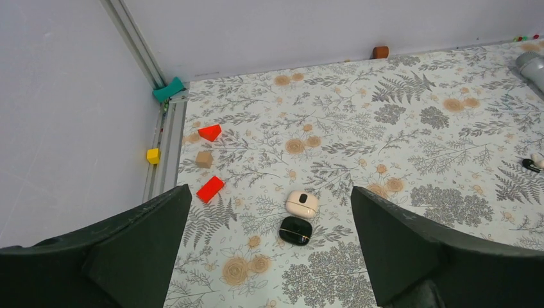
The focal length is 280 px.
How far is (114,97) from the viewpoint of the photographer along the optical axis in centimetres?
52.9

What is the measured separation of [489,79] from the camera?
62.5 centimetres

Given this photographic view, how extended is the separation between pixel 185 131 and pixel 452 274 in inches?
24.16

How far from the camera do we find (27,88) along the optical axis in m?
0.341

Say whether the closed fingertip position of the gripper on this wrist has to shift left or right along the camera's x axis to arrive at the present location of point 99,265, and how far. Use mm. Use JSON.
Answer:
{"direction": "left", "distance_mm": 44}

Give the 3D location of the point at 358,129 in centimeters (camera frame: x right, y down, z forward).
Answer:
(18.0, -5.8, 58.3)

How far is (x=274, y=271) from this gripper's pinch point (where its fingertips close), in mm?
338

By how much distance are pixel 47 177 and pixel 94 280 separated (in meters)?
0.379

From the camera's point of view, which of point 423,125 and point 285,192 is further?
point 423,125

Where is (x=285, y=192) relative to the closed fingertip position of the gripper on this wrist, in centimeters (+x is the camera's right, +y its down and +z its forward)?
(2.6, 4.8, 36.8)

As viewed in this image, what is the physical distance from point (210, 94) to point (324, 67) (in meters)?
0.295

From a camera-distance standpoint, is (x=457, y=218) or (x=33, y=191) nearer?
(x=33, y=191)

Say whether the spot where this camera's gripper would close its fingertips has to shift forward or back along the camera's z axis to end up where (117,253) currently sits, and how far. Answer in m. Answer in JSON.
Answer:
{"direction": "back", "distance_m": 0.069}

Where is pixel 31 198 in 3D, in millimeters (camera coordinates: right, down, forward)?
(-294, 50, 331)

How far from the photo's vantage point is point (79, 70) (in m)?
0.437

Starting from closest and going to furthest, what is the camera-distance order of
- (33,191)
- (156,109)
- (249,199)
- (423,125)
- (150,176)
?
1. (33,191)
2. (249,199)
3. (423,125)
4. (150,176)
5. (156,109)

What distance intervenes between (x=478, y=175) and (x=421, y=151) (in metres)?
0.103

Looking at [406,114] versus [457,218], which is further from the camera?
[406,114]

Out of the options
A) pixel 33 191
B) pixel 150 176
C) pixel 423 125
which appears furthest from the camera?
pixel 150 176

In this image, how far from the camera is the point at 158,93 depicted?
0.697 meters

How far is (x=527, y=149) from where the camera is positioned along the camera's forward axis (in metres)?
0.520

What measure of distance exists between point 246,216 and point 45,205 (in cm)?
29.0

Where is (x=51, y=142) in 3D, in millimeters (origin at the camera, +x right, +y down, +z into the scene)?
(-300, -19, 369)

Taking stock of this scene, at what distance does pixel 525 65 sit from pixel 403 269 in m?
0.765

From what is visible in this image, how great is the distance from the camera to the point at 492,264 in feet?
0.173

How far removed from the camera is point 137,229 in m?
0.092

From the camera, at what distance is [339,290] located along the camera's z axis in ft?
1.377
